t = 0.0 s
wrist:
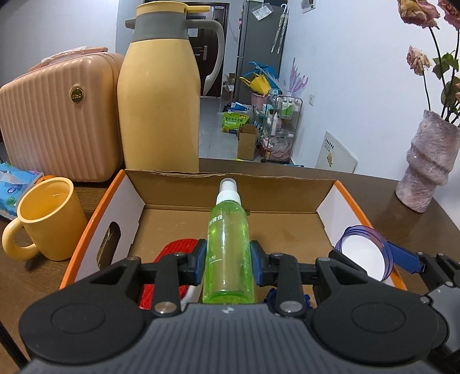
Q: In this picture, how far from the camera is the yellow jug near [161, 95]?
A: The camera is 27.2 cm from the yellow jug near [161, 95].
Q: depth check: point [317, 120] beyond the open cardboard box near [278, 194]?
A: Yes
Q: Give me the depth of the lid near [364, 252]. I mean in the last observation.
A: I'd estimate 18.0 cm.
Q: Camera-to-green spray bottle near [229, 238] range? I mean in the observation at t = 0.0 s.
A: 13.5 cm or so.
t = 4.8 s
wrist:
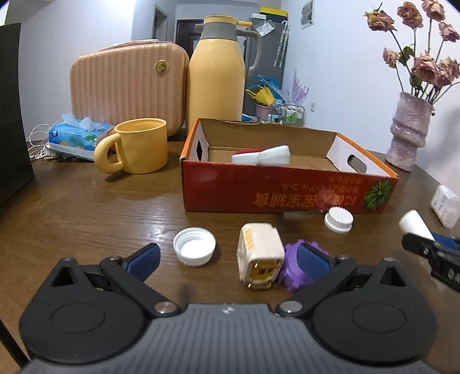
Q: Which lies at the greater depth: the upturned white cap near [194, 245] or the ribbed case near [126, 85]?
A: That would be the ribbed case.
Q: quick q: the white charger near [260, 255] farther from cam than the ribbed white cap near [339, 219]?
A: No
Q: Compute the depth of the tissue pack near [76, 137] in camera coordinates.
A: I'd say 34.4 cm.
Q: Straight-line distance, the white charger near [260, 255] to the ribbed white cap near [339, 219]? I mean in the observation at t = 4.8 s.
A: Best guess: 14.9 cm.
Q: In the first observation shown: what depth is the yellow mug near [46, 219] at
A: Looks like 18.1 cm.
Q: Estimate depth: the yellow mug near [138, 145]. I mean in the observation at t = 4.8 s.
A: It's roughly 31.9 cm from the lens.
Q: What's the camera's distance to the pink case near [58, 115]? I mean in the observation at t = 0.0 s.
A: The depth is 25.6 cm.
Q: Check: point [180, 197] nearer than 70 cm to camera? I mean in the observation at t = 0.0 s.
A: Yes
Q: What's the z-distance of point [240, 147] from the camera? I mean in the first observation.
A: Estimated at 204.1 cm.
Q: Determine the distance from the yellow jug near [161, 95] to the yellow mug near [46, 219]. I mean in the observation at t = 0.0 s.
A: About 22.4 cm.
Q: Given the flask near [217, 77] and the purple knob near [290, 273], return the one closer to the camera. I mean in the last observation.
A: Closer: the purple knob
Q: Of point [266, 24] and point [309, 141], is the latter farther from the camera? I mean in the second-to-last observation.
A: No
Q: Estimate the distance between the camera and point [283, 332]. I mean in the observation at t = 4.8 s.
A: It's roughly 4.8 cm from the lens.
